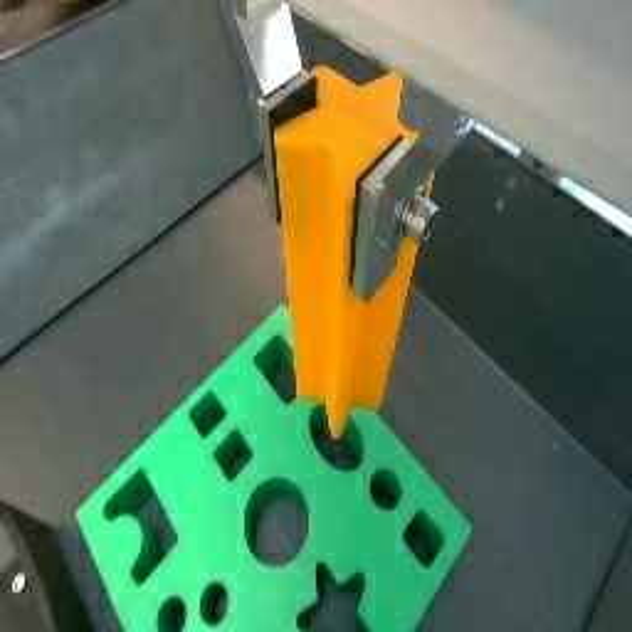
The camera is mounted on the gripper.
* **point (544, 532) camera range:** 35.1 cm
* **point (166, 299)–the green block seen at (149, 532) distance:** 21.5 cm
* **the green block seen at (149, 532) camera distance:** 33.0 cm
* **point (124, 507) to point (230, 327) straight line:** 18.0 cm
* **viewer distance to point (188, 470):** 33.2 cm
* **point (166, 299) vs point (581, 487) nearer:** point (581, 487)
* **farther from camera (point (290, 544) vs point (230, 327)):** point (230, 327)
* **sensor-to-point (124, 507) distance:** 34.1 cm
